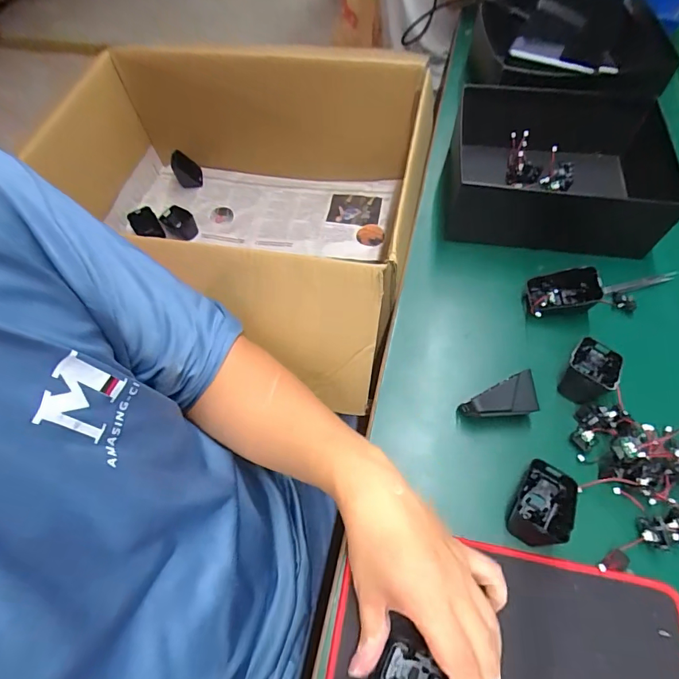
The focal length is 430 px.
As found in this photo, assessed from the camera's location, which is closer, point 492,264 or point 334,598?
point 334,598

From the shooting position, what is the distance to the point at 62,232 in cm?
24.9

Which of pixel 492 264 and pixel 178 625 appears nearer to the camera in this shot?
pixel 178 625

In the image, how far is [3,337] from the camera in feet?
0.70

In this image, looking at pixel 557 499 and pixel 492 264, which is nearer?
pixel 557 499

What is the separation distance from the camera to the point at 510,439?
0.42 meters

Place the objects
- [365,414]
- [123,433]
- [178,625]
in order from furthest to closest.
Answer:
[365,414], [178,625], [123,433]

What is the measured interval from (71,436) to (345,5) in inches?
48.95

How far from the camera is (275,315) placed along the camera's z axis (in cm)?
48.1

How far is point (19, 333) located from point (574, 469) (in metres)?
0.44

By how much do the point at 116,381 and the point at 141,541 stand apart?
0.11 metres

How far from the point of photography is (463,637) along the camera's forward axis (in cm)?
28.5

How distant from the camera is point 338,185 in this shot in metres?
0.77

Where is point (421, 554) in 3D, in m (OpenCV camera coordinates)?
(0.059, 0.155, 0.309)

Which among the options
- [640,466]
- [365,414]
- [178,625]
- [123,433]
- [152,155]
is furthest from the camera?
[152,155]

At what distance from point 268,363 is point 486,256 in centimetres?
29.3

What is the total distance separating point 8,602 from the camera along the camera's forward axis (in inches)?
8.20

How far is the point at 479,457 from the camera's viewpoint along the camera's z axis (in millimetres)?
409

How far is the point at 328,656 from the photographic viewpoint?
12.99 inches

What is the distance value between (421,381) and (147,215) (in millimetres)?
552

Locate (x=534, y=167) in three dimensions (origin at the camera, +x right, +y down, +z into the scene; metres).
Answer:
(0.249, -0.220, 0.548)

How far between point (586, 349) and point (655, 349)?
75 millimetres

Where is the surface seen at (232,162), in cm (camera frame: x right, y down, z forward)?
(-20.5, -34.0, 82.0)
